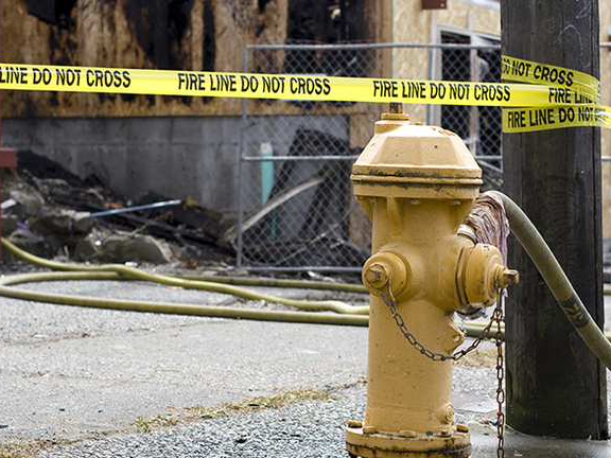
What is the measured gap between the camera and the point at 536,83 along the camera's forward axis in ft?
13.2

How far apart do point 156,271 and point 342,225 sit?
2.64 metres

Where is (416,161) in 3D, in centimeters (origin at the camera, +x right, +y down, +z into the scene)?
(29, -18, 264)

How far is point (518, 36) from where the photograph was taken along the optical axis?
4.08m

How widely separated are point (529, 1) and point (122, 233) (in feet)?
27.2

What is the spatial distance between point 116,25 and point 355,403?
1011 centimetres

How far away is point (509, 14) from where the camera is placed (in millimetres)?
4115

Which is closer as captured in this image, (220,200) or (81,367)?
(81,367)

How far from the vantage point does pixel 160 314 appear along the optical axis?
741 centimetres

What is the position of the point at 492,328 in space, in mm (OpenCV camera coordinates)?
(1131, 599, 6103)

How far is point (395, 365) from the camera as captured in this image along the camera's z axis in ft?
8.89

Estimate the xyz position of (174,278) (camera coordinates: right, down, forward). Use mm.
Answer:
(-1182, 445, 9156)

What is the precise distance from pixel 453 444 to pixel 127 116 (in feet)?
38.0

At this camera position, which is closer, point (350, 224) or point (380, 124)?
point (380, 124)

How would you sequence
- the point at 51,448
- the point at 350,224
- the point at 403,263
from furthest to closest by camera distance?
the point at 350,224 → the point at 51,448 → the point at 403,263

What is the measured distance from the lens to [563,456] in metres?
3.82

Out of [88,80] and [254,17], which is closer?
[88,80]

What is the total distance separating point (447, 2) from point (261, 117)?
274 cm

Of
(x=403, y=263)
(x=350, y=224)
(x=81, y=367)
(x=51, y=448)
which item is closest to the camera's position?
(x=403, y=263)

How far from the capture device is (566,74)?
158 inches

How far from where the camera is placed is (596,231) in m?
4.13

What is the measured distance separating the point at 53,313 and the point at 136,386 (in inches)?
106

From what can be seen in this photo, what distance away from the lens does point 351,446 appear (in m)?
2.73
